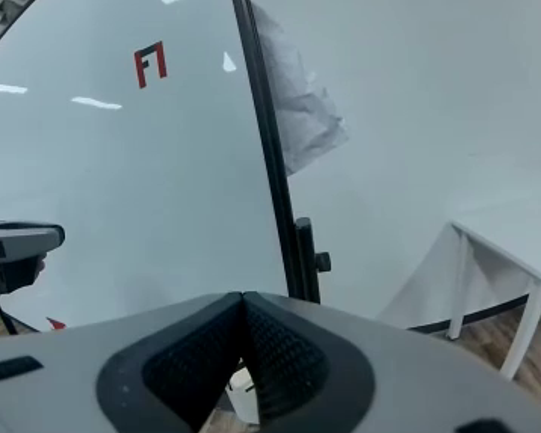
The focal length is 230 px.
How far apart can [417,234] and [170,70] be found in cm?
133.8

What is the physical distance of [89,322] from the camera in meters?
0.408

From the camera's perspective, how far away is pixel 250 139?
25.8 centimetres

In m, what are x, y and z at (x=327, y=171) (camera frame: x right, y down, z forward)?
(0.283, -0.220, 1.108)

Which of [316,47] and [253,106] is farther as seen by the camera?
[316,47]

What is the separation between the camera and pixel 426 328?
1.311 metres

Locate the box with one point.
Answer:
(239, 397)

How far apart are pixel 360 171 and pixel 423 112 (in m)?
0.456

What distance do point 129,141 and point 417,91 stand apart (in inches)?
50.48

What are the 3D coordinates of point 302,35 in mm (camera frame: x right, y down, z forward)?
(189, -897, 935)

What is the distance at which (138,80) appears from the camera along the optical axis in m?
0.249

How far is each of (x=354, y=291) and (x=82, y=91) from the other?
1.426 m

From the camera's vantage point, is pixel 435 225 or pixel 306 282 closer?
pixel 306 282

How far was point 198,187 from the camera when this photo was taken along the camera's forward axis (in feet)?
0.931

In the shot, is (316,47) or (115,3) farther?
(316,47)

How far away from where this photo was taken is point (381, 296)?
4.175 ft

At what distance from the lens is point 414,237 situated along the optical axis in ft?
3.817

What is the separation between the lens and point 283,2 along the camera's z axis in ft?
2.917
